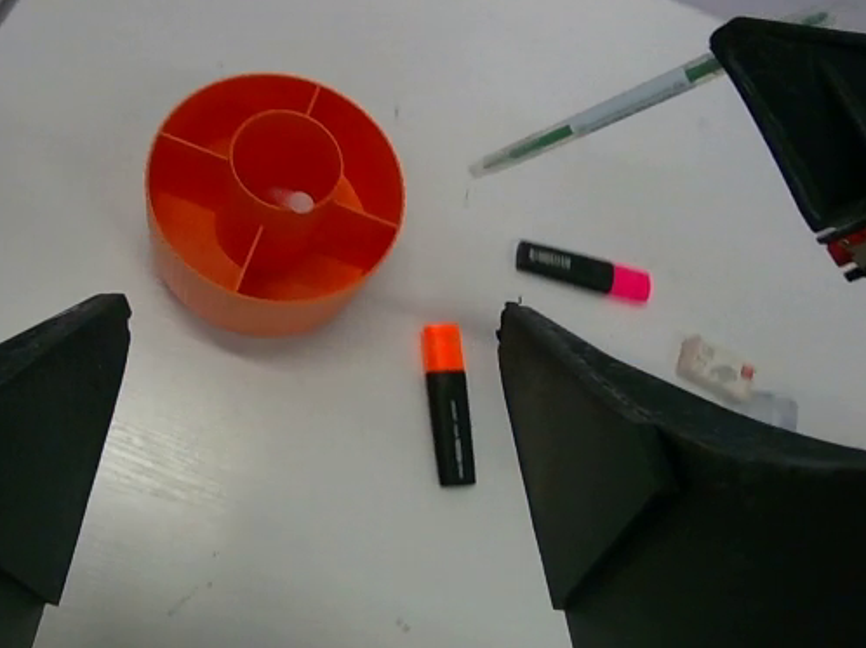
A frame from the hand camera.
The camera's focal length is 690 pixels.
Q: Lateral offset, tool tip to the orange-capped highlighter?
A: Right 76 mm.
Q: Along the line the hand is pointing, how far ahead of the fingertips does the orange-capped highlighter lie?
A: 143 mm.
